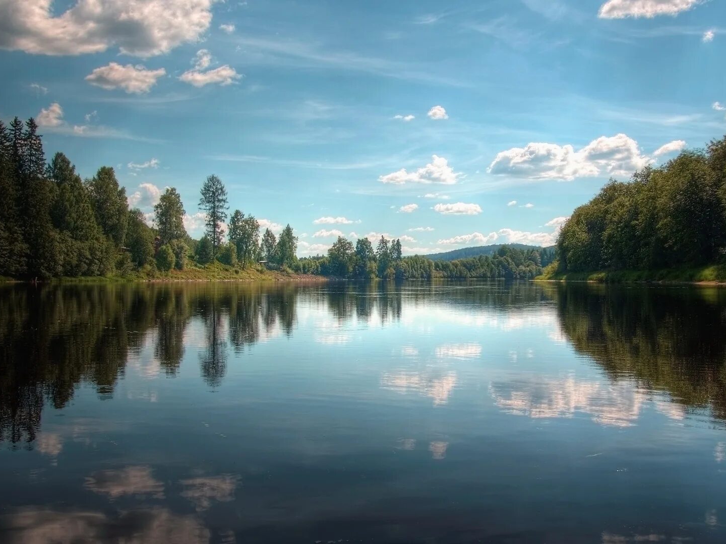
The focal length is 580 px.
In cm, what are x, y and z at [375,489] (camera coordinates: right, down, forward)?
(17, 273, 732)

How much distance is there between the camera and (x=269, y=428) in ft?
34.3

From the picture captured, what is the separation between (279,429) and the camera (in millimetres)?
10374

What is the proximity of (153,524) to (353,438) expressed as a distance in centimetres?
375

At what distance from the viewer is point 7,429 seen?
1055 centimetres

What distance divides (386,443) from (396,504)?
8.29 ft

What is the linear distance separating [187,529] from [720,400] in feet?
34.9

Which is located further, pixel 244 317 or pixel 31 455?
pixel 244 317

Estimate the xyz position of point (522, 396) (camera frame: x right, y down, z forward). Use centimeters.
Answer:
(352, 276, 1267)

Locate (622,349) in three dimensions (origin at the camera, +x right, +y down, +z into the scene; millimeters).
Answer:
(8863, 2660, 19303)

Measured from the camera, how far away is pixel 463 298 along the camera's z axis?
5923 centimetres

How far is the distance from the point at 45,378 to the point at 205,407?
5628mm

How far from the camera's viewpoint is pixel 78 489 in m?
7.66

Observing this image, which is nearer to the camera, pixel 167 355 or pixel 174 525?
pixel 174 525

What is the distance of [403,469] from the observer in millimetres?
8082

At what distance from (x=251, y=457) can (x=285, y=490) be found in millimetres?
1542

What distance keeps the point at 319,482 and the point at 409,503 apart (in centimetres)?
136

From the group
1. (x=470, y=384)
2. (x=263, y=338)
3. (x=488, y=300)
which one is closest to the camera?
(x=470, y=384)

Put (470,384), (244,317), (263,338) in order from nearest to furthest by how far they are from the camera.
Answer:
1. (470,384)
2. (263,338)
3. (244,317)

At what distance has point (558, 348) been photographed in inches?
793

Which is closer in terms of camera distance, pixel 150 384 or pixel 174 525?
pixel 174 525

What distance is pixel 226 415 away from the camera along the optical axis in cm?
1148

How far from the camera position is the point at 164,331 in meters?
27.2
